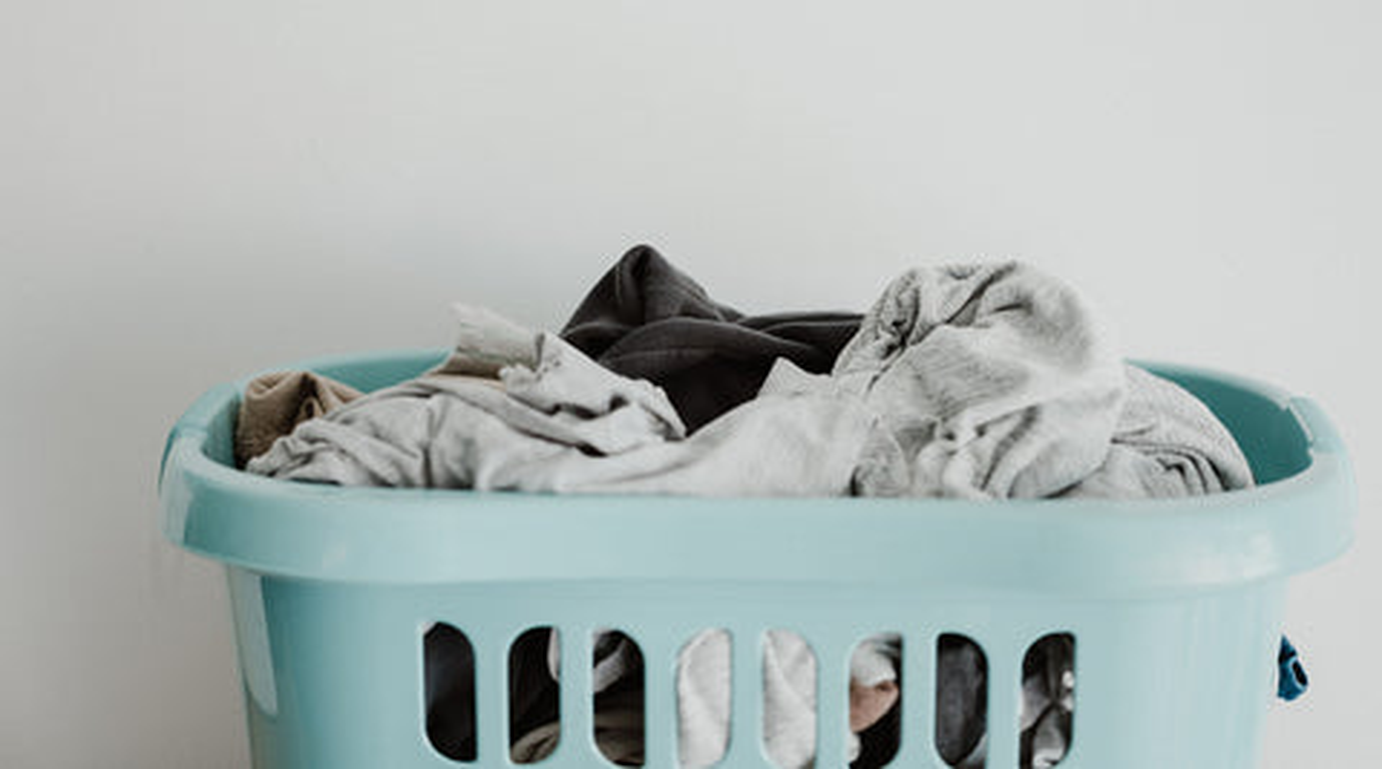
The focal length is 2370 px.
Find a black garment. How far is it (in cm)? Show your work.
Position in the image: (695, 338)
Endpoints: (574, 315), (833, 361)
Size in pixels = sqrt((833 - 574)^2 + (361 - 315)^2) = 263 px
Physical size: about 14.0 cm
Distance from the camera = focal length * physical size / size in pixels = 2370 * 14.0 / 263 = 126.2 cm
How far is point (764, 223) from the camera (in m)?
1.537
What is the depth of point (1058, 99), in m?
1.522
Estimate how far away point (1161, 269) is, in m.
1.545
